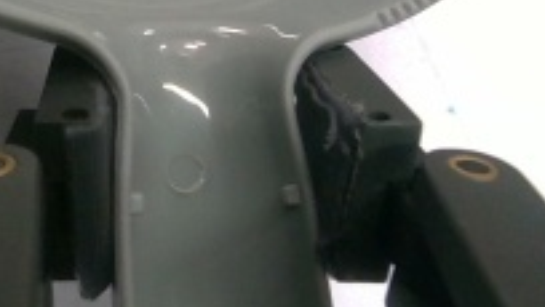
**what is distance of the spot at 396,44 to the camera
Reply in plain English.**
The estimated depth of the spot at 396,44 from the camera is 194 millimetres.

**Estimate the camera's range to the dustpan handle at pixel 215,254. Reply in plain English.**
From the lens, the dustpan handle at pixel 215,254 is about 90 millimetres away.

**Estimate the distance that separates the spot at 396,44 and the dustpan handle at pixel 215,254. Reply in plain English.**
The estimated distance from the dustpan handle at pixel 215,254 to the spot at 396,44 is 125 millimetres.

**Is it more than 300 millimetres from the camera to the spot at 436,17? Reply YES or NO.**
NO

